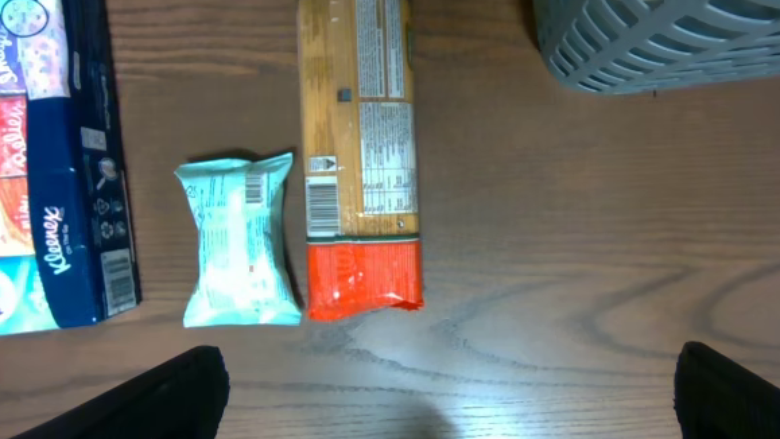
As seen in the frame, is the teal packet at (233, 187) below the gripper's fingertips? no
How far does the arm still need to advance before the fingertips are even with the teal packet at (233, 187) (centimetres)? 21.7 centimetres
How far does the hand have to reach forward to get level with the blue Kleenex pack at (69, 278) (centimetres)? 17.2 centimetres
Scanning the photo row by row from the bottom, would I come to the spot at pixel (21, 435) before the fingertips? yes
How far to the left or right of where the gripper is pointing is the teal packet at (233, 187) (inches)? left 5.6 inches
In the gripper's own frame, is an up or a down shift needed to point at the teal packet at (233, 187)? down
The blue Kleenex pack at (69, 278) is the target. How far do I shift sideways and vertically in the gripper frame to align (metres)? left 0.244 metres / down 0.093 metres
